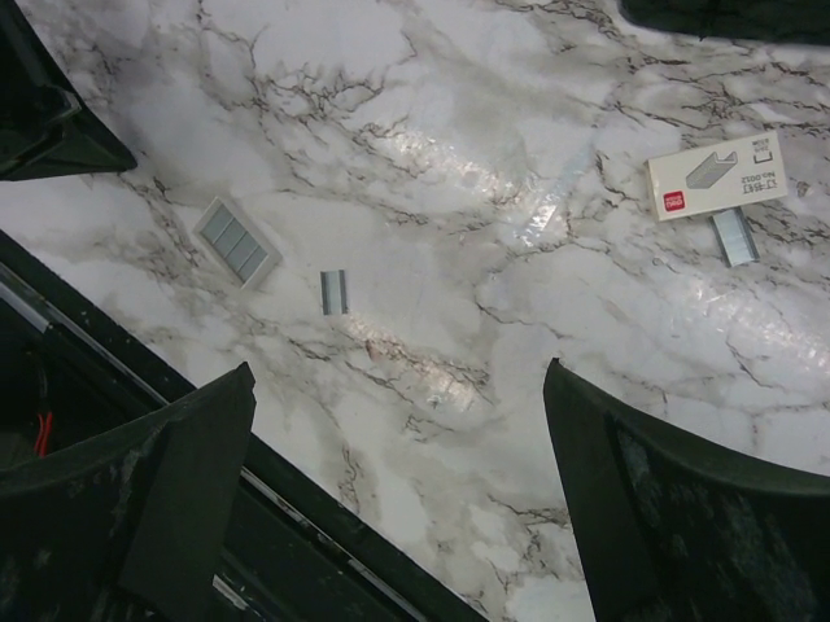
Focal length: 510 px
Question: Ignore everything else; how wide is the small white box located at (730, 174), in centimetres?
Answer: 2.9 centimetres

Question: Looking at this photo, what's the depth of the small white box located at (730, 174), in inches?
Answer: 9.1 inches

